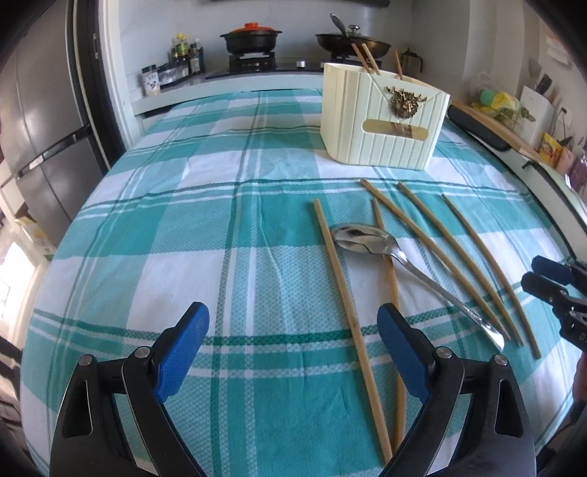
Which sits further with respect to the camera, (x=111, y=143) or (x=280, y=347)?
(x=111, y=143)

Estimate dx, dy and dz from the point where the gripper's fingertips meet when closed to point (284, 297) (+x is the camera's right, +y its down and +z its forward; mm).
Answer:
(-5, 4, 25)

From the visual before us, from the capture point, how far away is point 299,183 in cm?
24.6

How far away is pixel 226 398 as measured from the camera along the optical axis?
0.358 feet

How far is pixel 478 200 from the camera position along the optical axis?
9.62 inches

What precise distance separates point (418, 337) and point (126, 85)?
2.872 ft

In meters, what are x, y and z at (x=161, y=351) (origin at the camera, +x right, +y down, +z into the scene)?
(-0.049, 0.041, 0.068)

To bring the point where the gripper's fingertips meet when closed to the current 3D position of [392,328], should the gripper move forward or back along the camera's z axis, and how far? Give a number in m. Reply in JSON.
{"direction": "back", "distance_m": 0.039}

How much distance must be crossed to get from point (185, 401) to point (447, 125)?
0.773 meters

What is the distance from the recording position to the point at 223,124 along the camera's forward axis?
38.5 cm

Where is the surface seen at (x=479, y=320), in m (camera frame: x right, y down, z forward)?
(0.155, 0.064, 0.131)

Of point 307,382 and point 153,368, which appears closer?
point 153,368

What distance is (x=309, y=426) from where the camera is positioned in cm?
9.8

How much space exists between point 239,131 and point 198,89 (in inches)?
14.91

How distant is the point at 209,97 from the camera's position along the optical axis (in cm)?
54.5

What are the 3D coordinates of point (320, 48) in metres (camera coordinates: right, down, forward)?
(0.152, -1.009, 0.852)

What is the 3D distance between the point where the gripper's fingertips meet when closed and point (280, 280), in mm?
35

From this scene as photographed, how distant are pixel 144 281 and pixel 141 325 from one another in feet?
0.132

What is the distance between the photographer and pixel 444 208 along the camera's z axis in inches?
8.90

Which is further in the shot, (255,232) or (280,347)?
(255,232)

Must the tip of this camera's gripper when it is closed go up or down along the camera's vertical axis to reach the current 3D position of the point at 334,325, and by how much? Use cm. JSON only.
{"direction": "down", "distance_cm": 2.0}

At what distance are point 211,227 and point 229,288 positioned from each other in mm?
70

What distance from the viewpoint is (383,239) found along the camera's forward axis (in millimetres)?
184

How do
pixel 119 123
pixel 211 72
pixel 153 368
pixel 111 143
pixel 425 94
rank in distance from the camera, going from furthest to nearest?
1. pixel 211 72
2. pixel 111 143
3. pixel 119 123
4. pixel 425 94
5. pixel 153 368

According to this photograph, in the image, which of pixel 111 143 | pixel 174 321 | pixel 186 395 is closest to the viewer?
pixel 186 395

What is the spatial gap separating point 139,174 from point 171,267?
20.3 centimetres

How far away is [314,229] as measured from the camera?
0.201 meters
